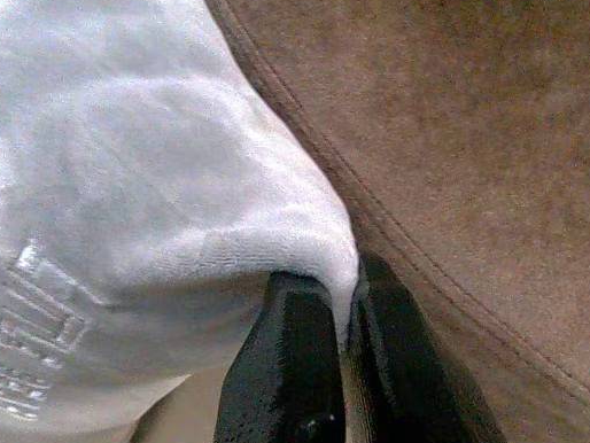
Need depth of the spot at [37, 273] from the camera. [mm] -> 120 mm
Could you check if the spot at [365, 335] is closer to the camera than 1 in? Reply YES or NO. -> NO
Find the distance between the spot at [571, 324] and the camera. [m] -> 0.181 m
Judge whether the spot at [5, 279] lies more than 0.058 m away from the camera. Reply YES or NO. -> YES
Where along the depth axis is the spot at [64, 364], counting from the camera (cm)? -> 14.7 cm
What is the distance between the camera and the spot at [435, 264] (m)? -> 0.176 m
